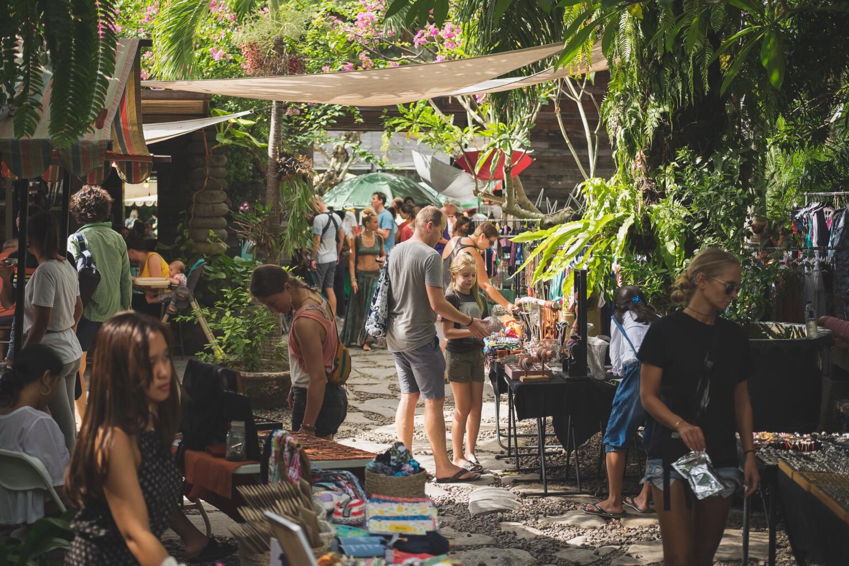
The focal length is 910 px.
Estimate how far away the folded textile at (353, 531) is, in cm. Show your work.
Opposite edges: (334, 530), (368, 533)
Actual size: about 11.5 cm
Size in pixels = sqrt((368 - 334)^2 + (533 - 530)^2) = 34 px
Distance from the camera = focal length * actual size / size in pixels = 910 * 11.5 / 34 = 307.8 cm
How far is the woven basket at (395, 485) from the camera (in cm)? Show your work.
Opposite edges: (364, 482), (426, 483)
Actual size: about 23.2 cm
Size in pixels = sqrt((426 - 364)^2 + (483 - 482)^2) = 62 px
Distance from the camera = focal length * actual size / size in pixels = 910 * 23.2 / 62 = 340.5 cm
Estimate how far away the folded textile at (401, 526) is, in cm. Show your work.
Opposite edges: (366, 526), (438, 527)
Actual size: about 24.5 cm
Size in pixels = sqrt((438 - 366)^2 + (527 - 526)^2) = 72 px
Distance from the camera = focal length * actual size / size in pixels = 910 * 24.5 / 72 = 309.7 cm
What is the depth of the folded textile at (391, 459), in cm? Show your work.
Opposite edges: (366, 469), (424, 469)
Actual size: about 22.5 cm
Size in pixels = 424 - 366 = 58 px
Distance from the camera = focal length * actual size / size in pixels = 910 * 22.5 / 58 = 353.0 cm
